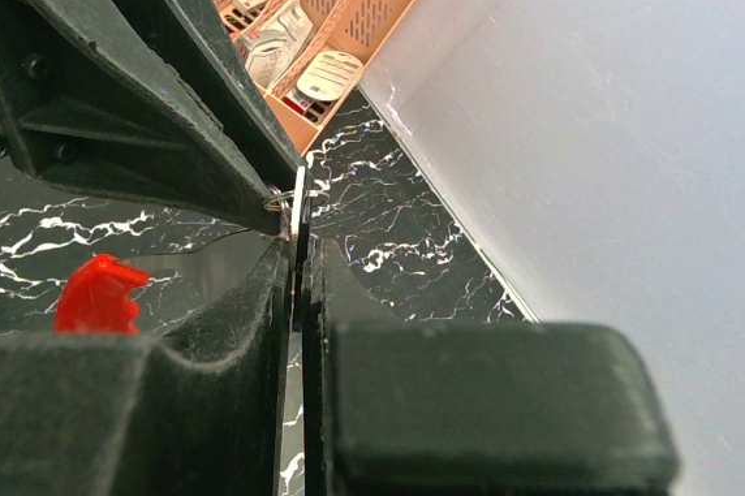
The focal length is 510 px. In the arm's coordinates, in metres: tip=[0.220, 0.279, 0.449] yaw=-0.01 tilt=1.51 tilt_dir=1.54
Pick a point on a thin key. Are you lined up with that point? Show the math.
Thin key: pixel (300, 210)
Going straight down, the gripper lands at: (132, 456)
Error right in the image ≈ -0.006 m (measured in the arm's xy plane; from this camera angle, the point appears right of the landing spot)
Error up in the image ≈ 0.001 m
Image right, in the arm's axes = (cos(yaw), sin(yaw)) = (cos(-0.01), sin(-0.01)) = (1.000, -0.010)
Image up, in the arm's axes = (-sin(yaw), cos(yaw)) = (0.010, 1.000)
Move = error right × image right + error up × image up = -0.006 × (1.000, -0.010) + 0.001 × (0.010, 1.000) = (-0.006, 0.001) m
New position = tip + move = (0.220, 0.279) + (-0.006, 0.001) = (0.214, 0.280) m
Length of the move = √((-0.006)² + 0.001²) = 0.006 m
Lined up (within 0.02 m)? 0.006 < 0.02, so yes
